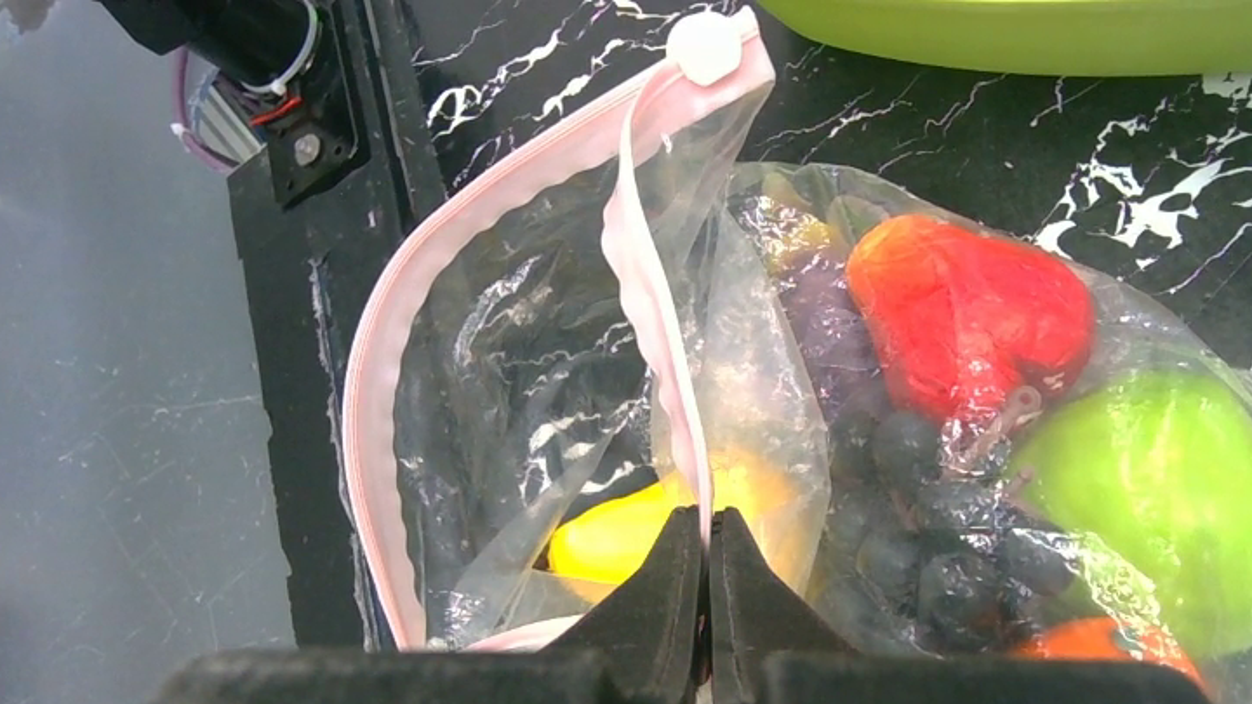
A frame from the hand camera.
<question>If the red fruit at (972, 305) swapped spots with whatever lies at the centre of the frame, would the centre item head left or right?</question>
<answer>right</answer>
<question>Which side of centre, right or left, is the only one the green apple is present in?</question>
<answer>right</answer>
